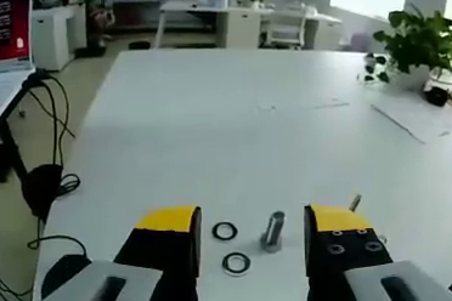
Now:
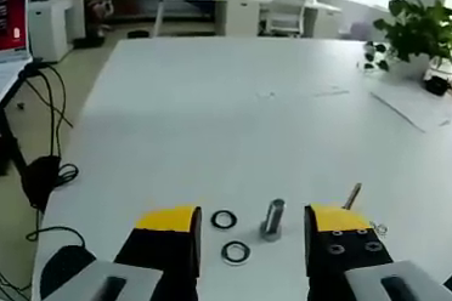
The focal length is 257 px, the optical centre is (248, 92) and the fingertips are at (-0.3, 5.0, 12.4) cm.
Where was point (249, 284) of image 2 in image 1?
[249, 293]
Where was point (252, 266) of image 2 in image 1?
[252, 276]
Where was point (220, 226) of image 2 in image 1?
[221, 237]
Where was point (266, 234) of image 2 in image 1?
[267, 246]
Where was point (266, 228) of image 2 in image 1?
[267, 240]
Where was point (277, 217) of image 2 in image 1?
[278, 229]
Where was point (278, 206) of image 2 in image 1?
[279, 219]
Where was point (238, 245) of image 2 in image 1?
[239, 257]
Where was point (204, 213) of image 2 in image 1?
[204, 216]
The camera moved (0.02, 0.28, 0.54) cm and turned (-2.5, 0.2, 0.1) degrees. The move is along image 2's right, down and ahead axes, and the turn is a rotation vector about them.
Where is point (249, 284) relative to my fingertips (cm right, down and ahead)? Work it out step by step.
Match in image 1: (249, 293)
Lens distortion: too large to triangulate
Estimated depth ≈ 24.0 cm
Right of the camera ≈ 0.1 cm
Down from the camera ≈ 22.6 cm
From the fingertips = (right, down, depth) - fingertips = (0.1, 22.6, 24.0) - (-0.3, 5.0, 12.4) = (0.4, 17.6, 11.6) cm
Between the fingers? no
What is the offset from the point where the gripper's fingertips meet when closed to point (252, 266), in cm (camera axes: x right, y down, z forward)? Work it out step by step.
Match in image 1: (252, 276)
Lens distortion: too large to triangulate
Estimated depth ≈ 26.5 cm
Right of the camera ≈ 0.4 cm
Down from the camera ≈ 21.5 cm
From the fingertips = (right, down, depth) - fingertips = (0.4, 21.5, 26.5) - (-0.3, 5.0, 12.4) = (0.7, 16.5, 14.1) cm
Between the fingers? no
